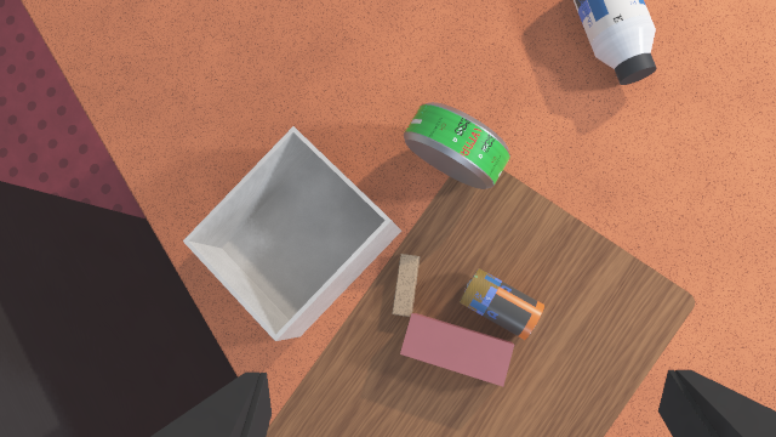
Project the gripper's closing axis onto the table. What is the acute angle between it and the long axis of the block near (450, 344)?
Approximately 17°
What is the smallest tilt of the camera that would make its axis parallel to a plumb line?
Approximately 12°
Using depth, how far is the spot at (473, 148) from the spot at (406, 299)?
Approximately 0.143 m
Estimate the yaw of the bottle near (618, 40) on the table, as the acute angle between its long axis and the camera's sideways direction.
Approximately 73°
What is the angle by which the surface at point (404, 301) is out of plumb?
Approximately 90°
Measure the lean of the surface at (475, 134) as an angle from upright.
Approximately 70°
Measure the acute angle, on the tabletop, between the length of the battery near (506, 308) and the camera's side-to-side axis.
Approximately 30°
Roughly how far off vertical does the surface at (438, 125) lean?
Approximately 71°
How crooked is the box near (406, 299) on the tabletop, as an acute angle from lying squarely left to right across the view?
Approximately 82°
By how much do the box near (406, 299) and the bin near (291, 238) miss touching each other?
Approximately 0.015 m
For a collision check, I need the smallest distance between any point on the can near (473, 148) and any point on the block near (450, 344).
Approximately 0.115 m
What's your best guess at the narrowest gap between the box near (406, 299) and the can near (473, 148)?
Approximately 0.075 m
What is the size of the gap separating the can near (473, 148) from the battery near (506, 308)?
Approximately 0.066 m
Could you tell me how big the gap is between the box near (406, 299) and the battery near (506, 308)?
Approximately 0.040 m
